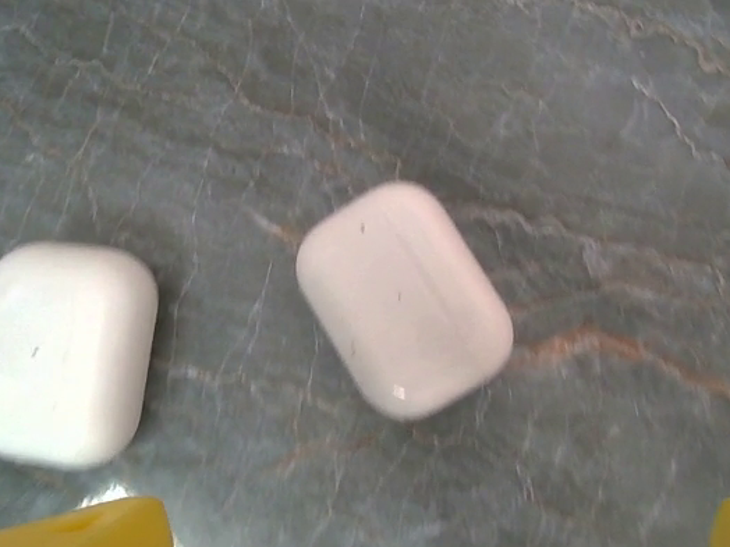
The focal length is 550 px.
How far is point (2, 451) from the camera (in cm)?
14.3
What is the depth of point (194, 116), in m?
0.165
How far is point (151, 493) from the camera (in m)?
0.157
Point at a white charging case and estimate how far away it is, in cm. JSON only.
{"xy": [71, 308], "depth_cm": 14.1}
